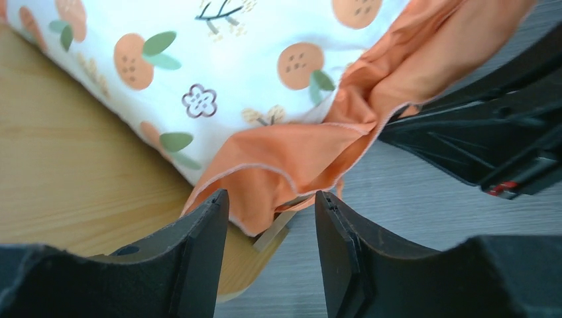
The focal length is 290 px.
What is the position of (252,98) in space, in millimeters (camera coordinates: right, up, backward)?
(-20, 41, -194)

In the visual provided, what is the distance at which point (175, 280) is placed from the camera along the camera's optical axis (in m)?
0.069

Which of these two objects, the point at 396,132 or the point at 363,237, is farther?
the point at 396,132

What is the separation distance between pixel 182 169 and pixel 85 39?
0.120 metres

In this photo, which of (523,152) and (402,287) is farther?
(523,152)

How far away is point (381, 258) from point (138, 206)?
18.5cm

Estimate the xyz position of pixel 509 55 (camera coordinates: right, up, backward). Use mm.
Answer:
(242, 110, -299)

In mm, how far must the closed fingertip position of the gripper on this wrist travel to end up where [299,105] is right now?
79

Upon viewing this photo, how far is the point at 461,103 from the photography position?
188 mm

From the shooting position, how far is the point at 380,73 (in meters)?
0.226

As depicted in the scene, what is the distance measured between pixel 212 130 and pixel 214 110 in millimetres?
14

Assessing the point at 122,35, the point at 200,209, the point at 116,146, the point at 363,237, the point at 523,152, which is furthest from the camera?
the point at 116,146

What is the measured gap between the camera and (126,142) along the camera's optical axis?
0.262 meters

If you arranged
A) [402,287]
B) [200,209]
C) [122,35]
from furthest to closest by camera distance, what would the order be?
1. [122,35]
2. [200,209]
3. [402,287]

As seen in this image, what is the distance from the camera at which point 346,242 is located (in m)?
0.085

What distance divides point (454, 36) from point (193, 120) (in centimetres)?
20.2

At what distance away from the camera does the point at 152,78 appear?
0.198 m

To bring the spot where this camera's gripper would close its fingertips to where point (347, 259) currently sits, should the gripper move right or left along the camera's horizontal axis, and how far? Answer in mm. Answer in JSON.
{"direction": "right", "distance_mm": 23}

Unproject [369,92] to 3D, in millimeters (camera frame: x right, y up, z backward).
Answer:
(73, 55, -235)

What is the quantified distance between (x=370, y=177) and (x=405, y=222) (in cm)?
6.4

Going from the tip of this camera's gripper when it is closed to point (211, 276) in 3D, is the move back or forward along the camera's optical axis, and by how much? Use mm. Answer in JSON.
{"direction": "back", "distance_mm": 44}

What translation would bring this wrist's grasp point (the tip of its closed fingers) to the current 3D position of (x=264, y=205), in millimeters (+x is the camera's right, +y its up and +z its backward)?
(-9, -17, -73)

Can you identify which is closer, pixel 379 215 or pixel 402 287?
pixel 402 287

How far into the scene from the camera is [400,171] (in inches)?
12.85

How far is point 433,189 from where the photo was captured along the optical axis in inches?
12.67

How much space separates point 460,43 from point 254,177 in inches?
7.20

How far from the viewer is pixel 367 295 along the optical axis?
7.0 centimetres
